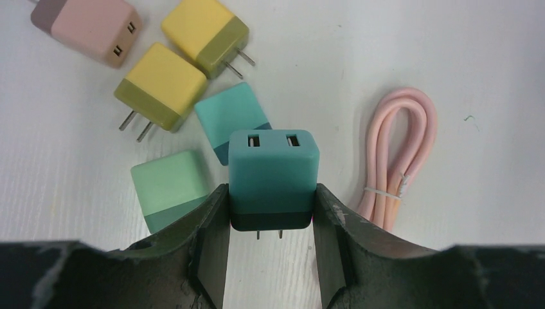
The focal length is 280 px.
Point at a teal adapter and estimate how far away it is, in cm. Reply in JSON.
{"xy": [273, 154], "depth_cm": 11.7}
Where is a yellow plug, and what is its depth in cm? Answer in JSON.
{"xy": [161, 87], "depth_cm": 17.4}
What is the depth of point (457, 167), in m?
0.24
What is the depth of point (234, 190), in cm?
12.2
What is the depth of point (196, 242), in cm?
7.8
